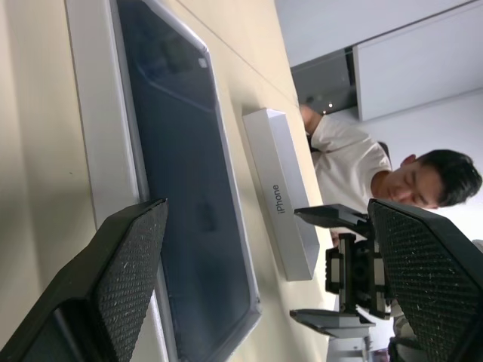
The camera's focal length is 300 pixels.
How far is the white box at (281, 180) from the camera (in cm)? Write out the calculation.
Actual size ≈ 20.0 cm
Opposite edges: (262, 109), (308, 279)
Apparent size = sqrt((308 - 262)^2 + (279 - 109)^2) = 176 px
Depth = focal length * actual size / apparent size = 300 * 20.0 / 176 = 34.1 cm
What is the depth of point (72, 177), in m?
0.107
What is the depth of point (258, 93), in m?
0.407
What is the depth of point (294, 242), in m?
0.337
